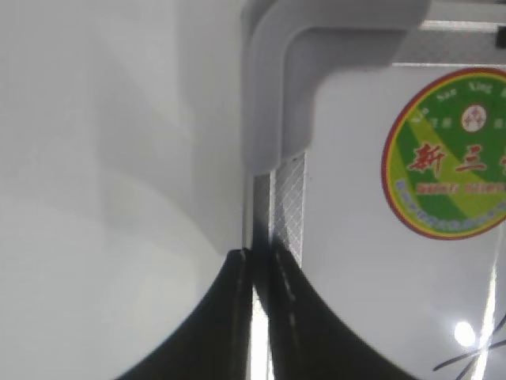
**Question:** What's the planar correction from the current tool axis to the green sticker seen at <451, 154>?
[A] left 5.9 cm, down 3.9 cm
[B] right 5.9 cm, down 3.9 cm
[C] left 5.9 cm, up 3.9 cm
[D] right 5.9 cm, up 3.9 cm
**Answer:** D

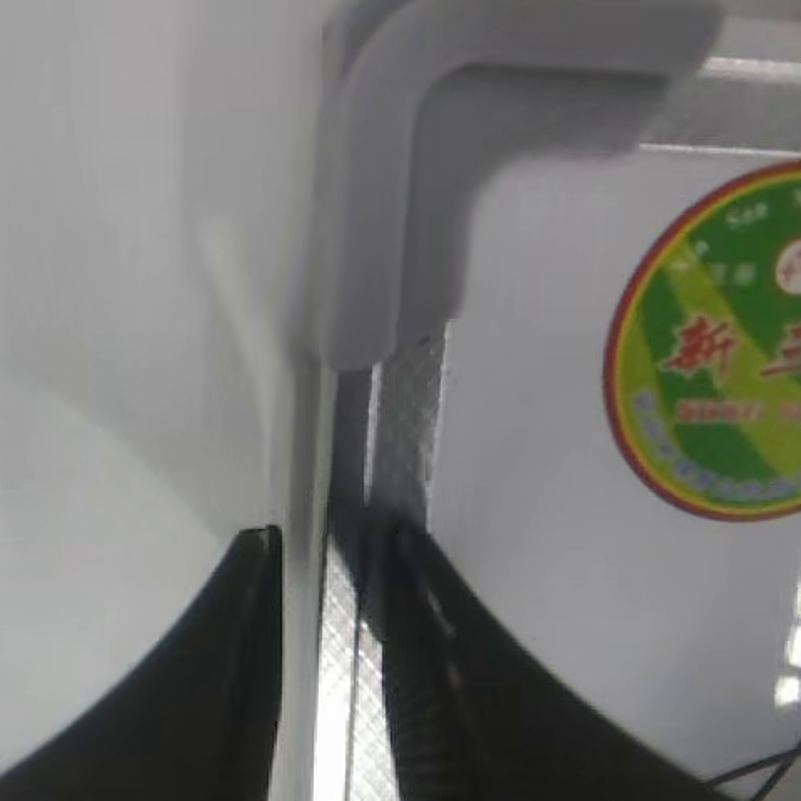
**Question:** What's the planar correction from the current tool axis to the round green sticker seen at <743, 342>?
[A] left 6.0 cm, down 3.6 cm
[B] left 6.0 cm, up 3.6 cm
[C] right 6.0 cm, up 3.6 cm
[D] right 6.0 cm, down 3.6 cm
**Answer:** C

